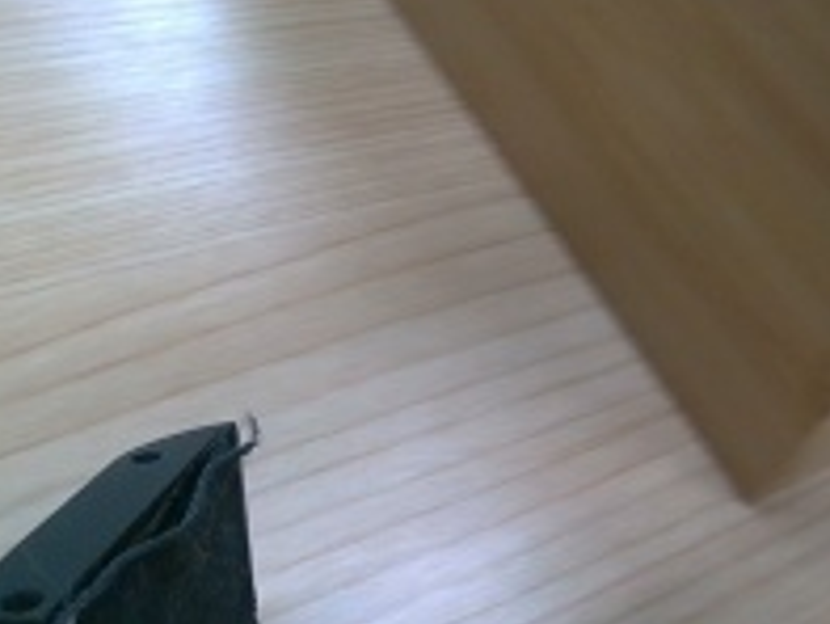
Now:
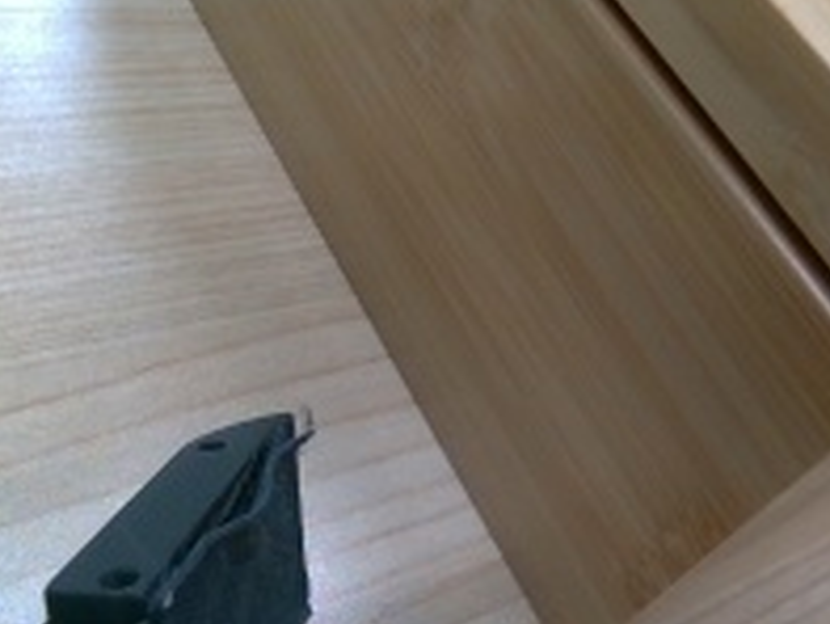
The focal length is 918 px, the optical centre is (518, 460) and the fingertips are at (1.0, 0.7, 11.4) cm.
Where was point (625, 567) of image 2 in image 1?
[808, 375]
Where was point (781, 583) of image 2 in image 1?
out of view
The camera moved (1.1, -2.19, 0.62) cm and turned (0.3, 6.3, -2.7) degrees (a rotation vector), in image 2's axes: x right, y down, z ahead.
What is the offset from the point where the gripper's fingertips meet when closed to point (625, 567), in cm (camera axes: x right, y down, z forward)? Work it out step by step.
In image 1: (808, 375)
Lens distortion: small
Corrected for the turn = (808, 375) rotated by (-0.3, -6.3, 2.7) degrees = (704, 393)
Parallax in y = 393 − 567 = -174 px
Pixels from centre = 393 − 460 = -67 px
Depth = (focal length × move down − pixels from centre × move ahead) ÷ parallax = (918 × (-2.19) − (-67) × 0.62) ÷ (-174) = (-2010.42 − (-41.54)) ÷ (-174) = -1968.88 ÷ (-174) = 11.3 cm
Right of the camera = (x − centre x) × depth ÷ focal length = (625 − 518) × 11.3 ÷ 918 = 1.3 cm
Down from the camera = (y − centre y) × depth ÷ focal length = (567 − 460) × 11.3 ÷ 918 = 1.3 cm
From the fingertips = (right, down, depth) − fingertips = (1.3, 1.3, 11.3) − (1.0, 0.7, 11.4) = (0.3, 0.6, -0.1) cm
Is that point where the fingertips would close? yes
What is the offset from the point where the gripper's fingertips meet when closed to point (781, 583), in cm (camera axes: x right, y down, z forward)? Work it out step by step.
In image 1: out of view, so can't triangulate
Depth ≈ 15.5 cm
Right of the camera = (x − centre x) × depth ÷ focal length = (781 − 518) × 15.5 ÷ 918 = 4.4 cm
Down from the camera = (y − centre y) × depth ÷ focal length = (583 − 460) × 15.5 ÷ 918 = 2.1 cm
From the fingertips = (right, down, depth) − fingertips = (4.4, 2.1, 15.5) − (1.0, 0.7, 11.4) = (3.4, 1.4, 4.1) cm
Is that point where the fingertips would close? no
